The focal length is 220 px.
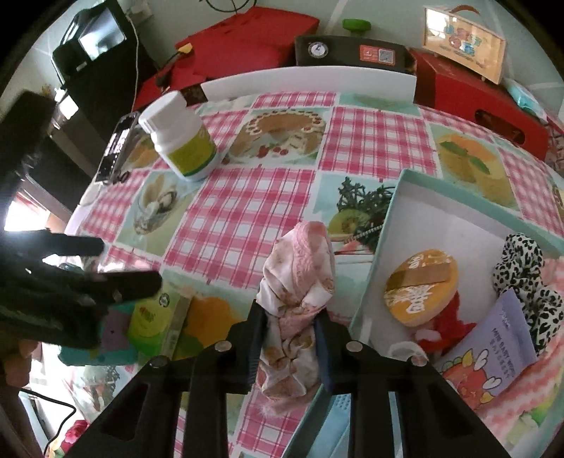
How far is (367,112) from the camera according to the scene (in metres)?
0.218

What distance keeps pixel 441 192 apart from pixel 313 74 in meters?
0.279

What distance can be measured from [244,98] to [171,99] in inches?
7.31

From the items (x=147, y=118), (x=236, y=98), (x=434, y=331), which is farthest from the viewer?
(x=236, y=98)

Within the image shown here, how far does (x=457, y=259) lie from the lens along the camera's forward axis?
12.9 cm

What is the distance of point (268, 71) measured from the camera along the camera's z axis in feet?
0.913

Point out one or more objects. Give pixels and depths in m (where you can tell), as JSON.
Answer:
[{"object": "table", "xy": [268, 197], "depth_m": 0.193}, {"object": "orange round tin", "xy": [420, 289], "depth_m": 0.099}, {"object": "black-and-white spotted scrunchie", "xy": [522, 268]}, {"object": "white pill bottle", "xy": [180, 137], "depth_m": 0.170}, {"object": "shallow teal box", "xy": [388, 226]}]

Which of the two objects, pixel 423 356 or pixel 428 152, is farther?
pixel 428 152

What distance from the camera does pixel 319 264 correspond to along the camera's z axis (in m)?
0.104

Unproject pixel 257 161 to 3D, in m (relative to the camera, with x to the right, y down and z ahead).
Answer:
(-0.030, -0.093, 0.216)

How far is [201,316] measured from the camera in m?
0.154

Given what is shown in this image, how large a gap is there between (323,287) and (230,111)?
0.309 meters

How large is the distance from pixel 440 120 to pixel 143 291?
35.6 cm

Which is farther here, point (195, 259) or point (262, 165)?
point (262, 165)

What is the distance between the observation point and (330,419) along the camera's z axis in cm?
8.3

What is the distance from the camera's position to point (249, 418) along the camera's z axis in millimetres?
116

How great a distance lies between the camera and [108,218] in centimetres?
24.3

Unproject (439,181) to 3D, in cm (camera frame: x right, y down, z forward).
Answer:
(11.8, -5.2, 13.1)
